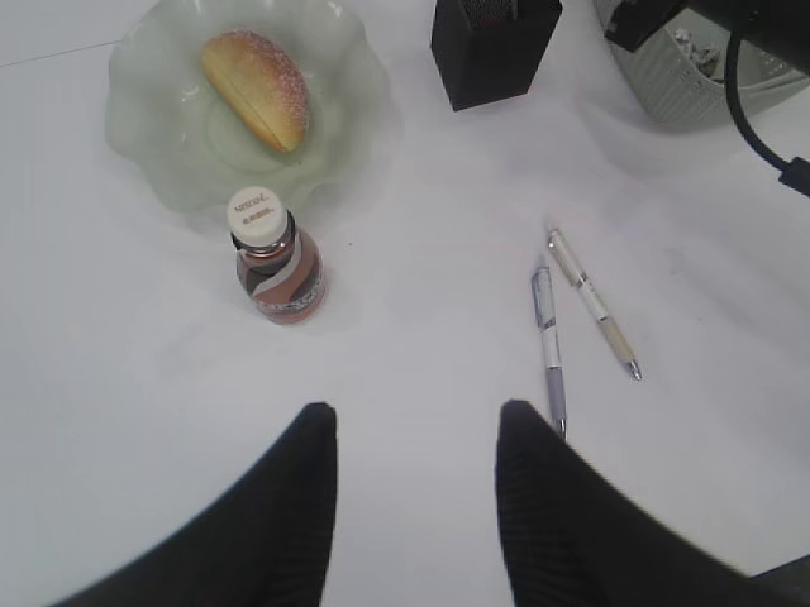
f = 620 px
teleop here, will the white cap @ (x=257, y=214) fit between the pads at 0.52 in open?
no

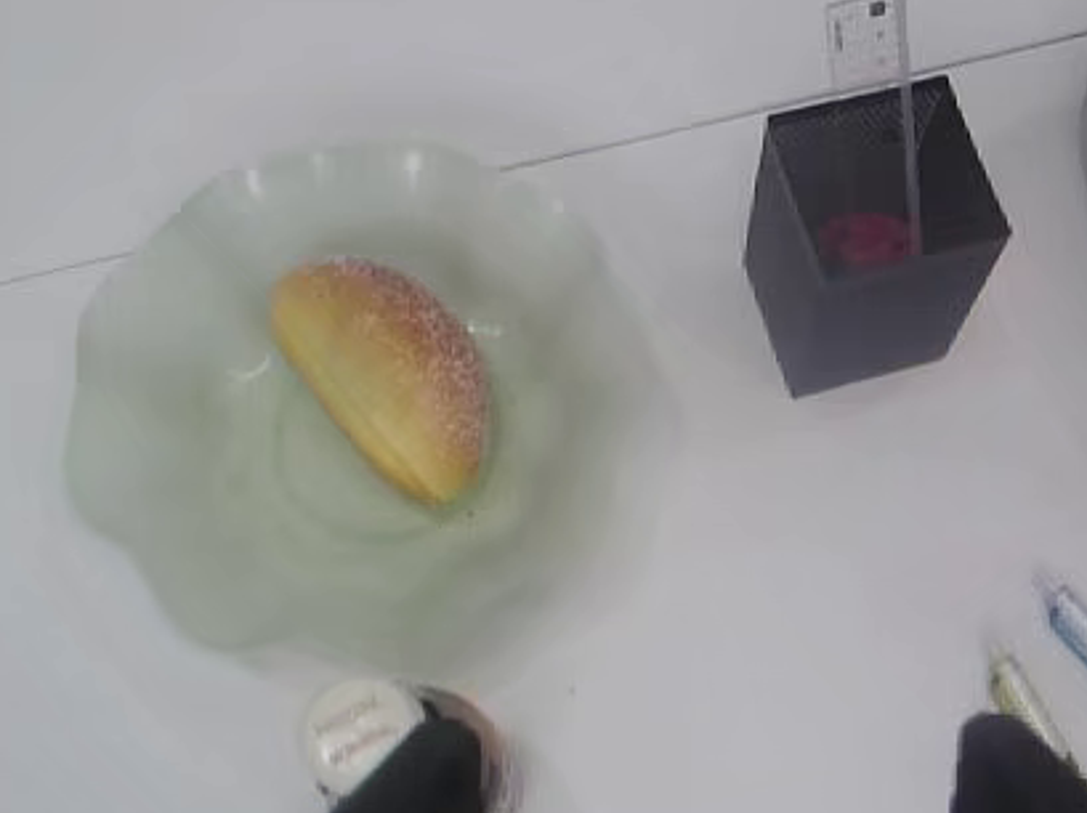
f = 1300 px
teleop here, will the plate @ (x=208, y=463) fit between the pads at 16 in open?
yes

